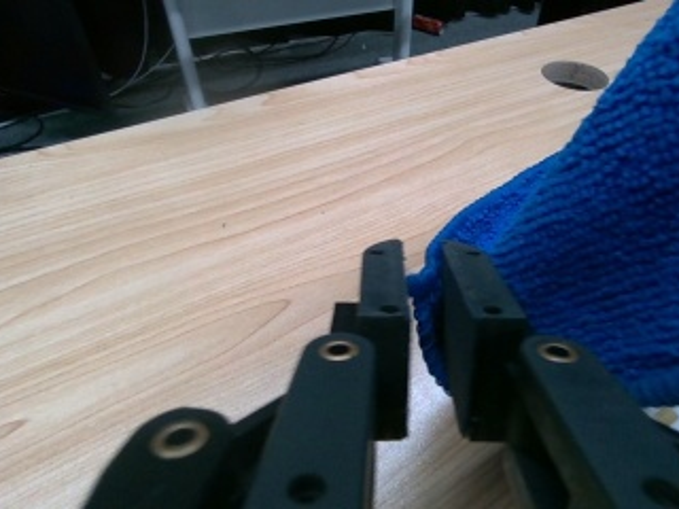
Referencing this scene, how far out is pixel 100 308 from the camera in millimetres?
198

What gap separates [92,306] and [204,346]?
0.05 m

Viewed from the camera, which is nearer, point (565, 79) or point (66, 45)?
point (565, 79)

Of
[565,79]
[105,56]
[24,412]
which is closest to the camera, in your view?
[24,412]

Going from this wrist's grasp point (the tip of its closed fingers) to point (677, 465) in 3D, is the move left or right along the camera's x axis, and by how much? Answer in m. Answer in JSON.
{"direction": "right", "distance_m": 0.019}

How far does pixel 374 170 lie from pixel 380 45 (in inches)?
73.61

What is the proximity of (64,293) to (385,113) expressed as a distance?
0.21 meters

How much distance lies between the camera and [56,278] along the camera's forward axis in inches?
8.30

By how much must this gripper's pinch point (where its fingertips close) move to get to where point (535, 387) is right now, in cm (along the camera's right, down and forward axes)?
(0.9, 1.1, -4.8)

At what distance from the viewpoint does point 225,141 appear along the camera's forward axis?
0.28 metres

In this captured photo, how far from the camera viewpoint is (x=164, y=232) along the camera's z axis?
0.23 m

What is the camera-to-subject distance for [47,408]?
0.17m

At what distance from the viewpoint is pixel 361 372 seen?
2.63 inches

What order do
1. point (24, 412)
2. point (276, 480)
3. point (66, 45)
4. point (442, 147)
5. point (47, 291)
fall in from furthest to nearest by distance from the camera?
1. point (66, 45)
2. point (442, 147)
3. point (47, 291)
4. point (24, 412)
5. point (276, 480)

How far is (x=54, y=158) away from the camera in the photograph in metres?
0.27

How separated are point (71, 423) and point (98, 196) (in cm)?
12.7

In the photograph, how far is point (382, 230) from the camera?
0.736 ft

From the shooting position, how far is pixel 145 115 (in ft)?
5.11

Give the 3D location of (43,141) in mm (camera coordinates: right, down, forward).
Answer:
(-892, -344, 1461)

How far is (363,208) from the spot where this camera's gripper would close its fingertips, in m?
0.13

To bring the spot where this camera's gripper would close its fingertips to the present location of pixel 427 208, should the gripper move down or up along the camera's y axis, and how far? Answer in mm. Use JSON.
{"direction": "up", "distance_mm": 31}

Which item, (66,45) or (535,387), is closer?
(535,387)

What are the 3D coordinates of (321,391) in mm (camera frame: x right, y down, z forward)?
(-2, 19, 63)

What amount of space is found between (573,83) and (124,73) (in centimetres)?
171.1

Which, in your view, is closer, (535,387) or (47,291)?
(535,387)

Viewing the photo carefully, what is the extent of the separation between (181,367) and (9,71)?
1579mm

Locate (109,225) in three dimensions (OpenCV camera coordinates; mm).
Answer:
(-112, -14, 233)
